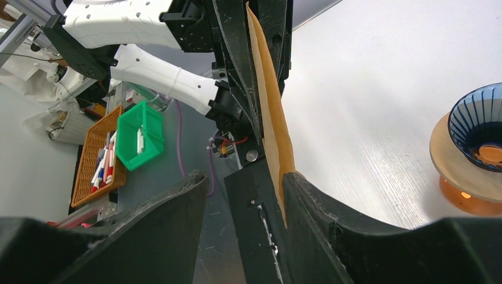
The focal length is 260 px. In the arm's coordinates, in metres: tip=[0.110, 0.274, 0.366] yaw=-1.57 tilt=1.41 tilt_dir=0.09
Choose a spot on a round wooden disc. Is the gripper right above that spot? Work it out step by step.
Round wooden disc: at (478, 181)
Where the gripper would land: (351, 244)
Offset right in the image ≈ 0.160 m
Offset up in the image ≈ 0.037 m
Image right, in the arm's axes = (cos(yaw), sin(yaw)) = (cos(-1.57), sin(-1.57)) = (0.001, -1.000)
Image up, in the arm's axes = (-sin(yaw), cos(yaw)) = (1.000, 0.001)
Move = offset right × image right + offset up × image up = 0.160 × (0.001, -1.000) + 0.037 × (1.000, 0.001) = (0.037, -0.160) m
New position = tip + move = (0.110, 0.274) + (0.037, -0.160) = (0.147, 0.114) m
Length of the move = √(0.037² + (-0.160)²) = 0.164 m
Lined up (within 0.02 m)? 0.164 ≥ 0.02, so no
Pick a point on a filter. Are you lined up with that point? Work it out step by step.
Filter: at (475, 119)
Where the gripper would land: (351, 244)
Offset right in the image ≈ 0.175 m
Offset up in the image ≈ 0.099 m
Image right, in the arm's axes = (cos(yaw), sin(yaw)) = (cos(-1.57), sin(-1.57)) = (0.001, -1.000)
Image up, in the arm's axes = (-sin(yaw), cos(yaw)) = (1.000, 0.001)
Move = offset right × image right + offset up × image up = 0.175 × (0.001, -1.000) + 0.099 × (1.000, 0.001) = (0.099, -0.175) m
New position = tip + move = (0.110, 0.274) + (0.099, -0.175) = (0.209, 0.099) m
Length of the move = √(0.099² + (-0.175)²) = 0.201 m
Lined up (within 0.02 m)? 0.201 ≥ 0.02, so no
